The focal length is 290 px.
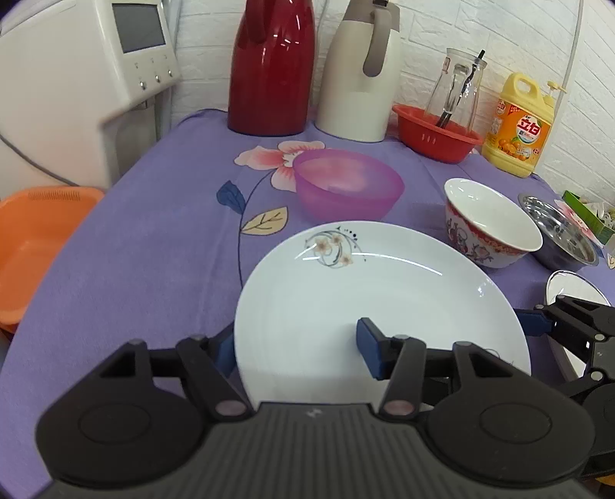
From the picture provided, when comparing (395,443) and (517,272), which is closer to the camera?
(395,443)

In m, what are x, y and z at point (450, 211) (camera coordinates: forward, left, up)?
(0.228, -0.116, 0.038)

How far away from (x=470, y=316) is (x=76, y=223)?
0.571 meters

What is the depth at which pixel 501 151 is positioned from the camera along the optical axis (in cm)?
50.9

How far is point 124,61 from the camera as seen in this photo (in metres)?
0.265

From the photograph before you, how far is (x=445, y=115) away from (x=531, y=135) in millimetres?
249

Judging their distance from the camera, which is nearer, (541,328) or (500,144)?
(541,328)

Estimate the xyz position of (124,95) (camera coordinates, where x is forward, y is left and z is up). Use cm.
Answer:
(28.7, 27.1, 22.5)

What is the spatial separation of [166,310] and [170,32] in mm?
557

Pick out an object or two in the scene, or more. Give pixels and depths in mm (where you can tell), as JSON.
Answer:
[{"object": "glass jug", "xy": [455, 93]}, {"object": "white appliance", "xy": [77, 77]}, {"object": "white thermos", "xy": [359, 73], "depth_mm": 366}, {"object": "steel bowl", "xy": [561, 238]}, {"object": "pink plastic bowl", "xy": [348, 188]}, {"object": "yellow detergent bottle", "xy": [518, 127], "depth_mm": 460}]

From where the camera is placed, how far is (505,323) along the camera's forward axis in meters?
0.154

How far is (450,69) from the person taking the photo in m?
0.363

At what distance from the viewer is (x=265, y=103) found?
0.385 m

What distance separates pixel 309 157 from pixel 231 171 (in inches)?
3.60

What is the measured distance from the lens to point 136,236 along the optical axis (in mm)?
198

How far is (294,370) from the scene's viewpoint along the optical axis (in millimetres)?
130

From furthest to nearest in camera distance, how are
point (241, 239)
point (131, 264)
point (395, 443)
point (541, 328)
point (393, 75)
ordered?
point (393, 75)
point (241, 239)
point (131, 264)
point (541, 328)
point (395, 443)

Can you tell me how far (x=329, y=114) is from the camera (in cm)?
43.3
